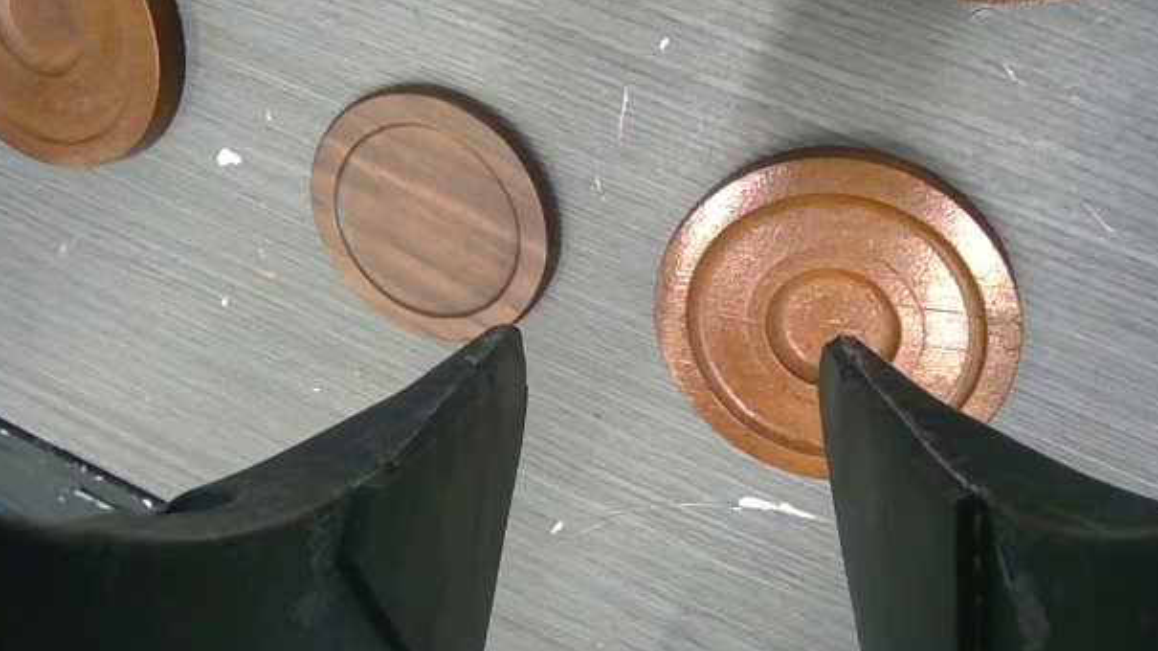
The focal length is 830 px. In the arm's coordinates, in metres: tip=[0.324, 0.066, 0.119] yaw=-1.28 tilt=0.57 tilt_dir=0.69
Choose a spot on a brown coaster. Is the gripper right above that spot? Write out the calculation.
Brown coaster: pixel (835, 247)
Where the gripper would land: (758, 194)
Error right in the picture ≈ 0.024 m
Error up in the picture ≈ -0.015 m
Picture right, in the arm's axes = (cos(yaw), sin(yaw)) = (cos(-1.28), sin(-1.28)) = (0.287, -0.958)
Picture up, in the arm's axes = (-sin(yaw), cos(yaw)) = (0.958, 0.287)
Move = error right × picture right + error up × picture up = 0.024 × (0.287, -0.958) + (-0.015) × (0.958, 0.287) = (-0.007, -0.027) m
Goal = tip + move = (0.324, 0.066) + (-0.007, -0.027) = (0.317, 0.039) m
Distance to move = √((-0.007)² + (-0.027)²) = 0.028 m
Lined up (within 0.02 m)? 0.028 ≥ 0.02, so no
